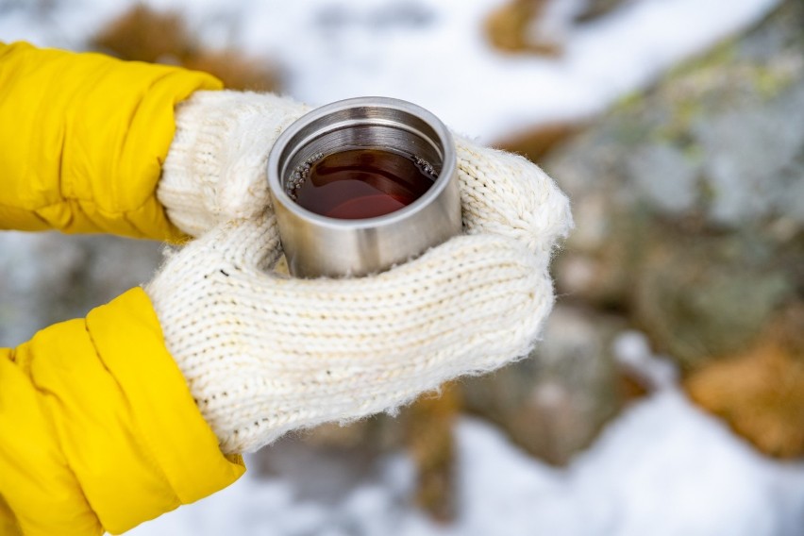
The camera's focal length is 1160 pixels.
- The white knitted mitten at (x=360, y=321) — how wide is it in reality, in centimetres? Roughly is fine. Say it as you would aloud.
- ten centimetres
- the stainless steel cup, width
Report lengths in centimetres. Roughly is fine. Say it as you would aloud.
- eight centimetres
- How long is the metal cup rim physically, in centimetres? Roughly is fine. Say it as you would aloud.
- eight centimetres
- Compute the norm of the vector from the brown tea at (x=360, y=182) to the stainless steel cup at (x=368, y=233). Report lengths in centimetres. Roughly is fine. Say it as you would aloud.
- five centimetres
